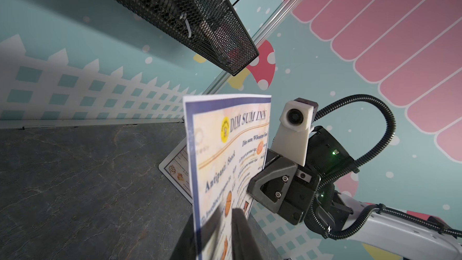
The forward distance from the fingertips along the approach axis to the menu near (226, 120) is 16 millimeters.
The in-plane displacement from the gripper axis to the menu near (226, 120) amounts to 6 millimeters to the right and 50 millimeters up.
